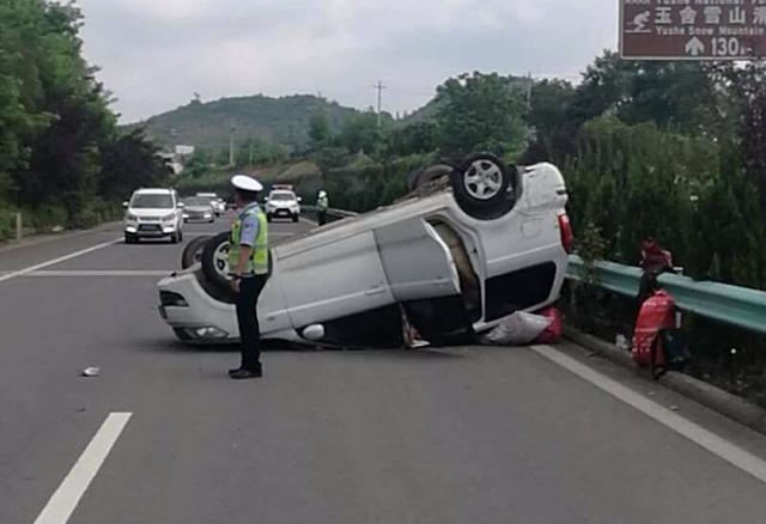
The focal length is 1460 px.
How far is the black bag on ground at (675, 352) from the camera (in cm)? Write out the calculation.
Edge pixels: (673, 328), (680, 371)
Real size ≈ 37.3 cm
Size in the image = √((680 - 673)² + (371 - 328)²) = 44 px
Depth = focal length × real size / size in the image = 1460 × 37.3 / 44 = 1237.7 cm
